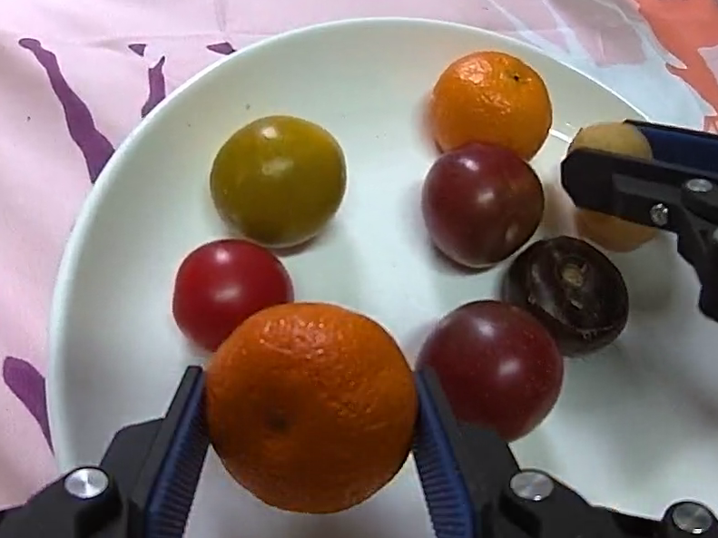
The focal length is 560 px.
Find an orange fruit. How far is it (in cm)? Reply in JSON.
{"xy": [309, 387], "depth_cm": 9.7}
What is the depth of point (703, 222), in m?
0.104
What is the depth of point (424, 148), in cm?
20.9
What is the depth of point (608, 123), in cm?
17.3
